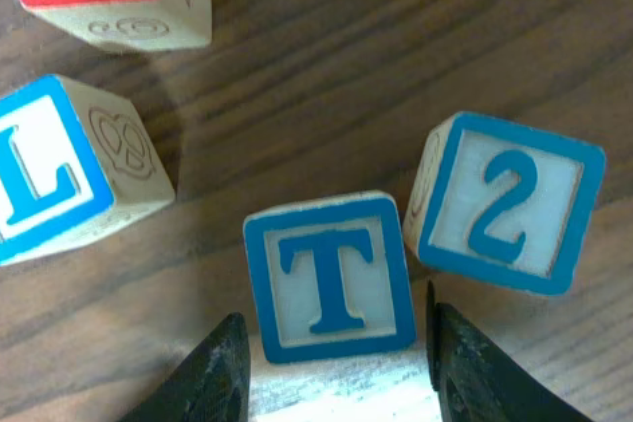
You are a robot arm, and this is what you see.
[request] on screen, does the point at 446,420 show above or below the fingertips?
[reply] Below.
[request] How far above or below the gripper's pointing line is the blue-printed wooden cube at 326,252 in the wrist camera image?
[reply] Up: 3 cm.
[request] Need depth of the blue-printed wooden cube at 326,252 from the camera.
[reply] 8 cm.
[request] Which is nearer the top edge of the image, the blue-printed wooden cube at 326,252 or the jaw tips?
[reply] The blue-printed wooden cube at 326,252.
